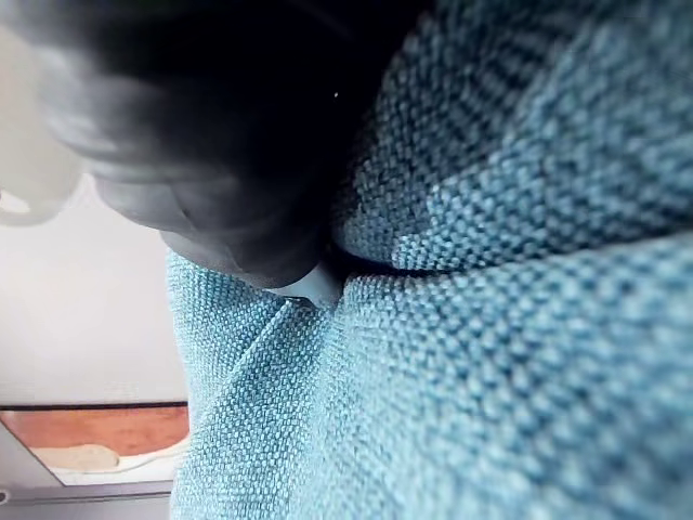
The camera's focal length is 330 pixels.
Query: Is the point at column 544, row 73 more distant from the camera than 0.062 m? True or false?
Result: false
Query: Can you tell how far the point at column 183, row 217 is from the camera (metres)?
Result: about 0.064 m
Query: Please verify whether the lens is less than 0.03 m from the point at column 148, row 199. True or false?
Result: false
Query: Please verify whether the lens is less than 0.04 m from the point at column 317, row 349. True or false?
Result: false
Query: What depth would a depth sensor at the camera report for the point at column 384, row 215 (metres)?
Result: about 0.066 m
Query: How far does the camera sit from the point at column 278, row 424 (metres)?
Result: about 0.093 m
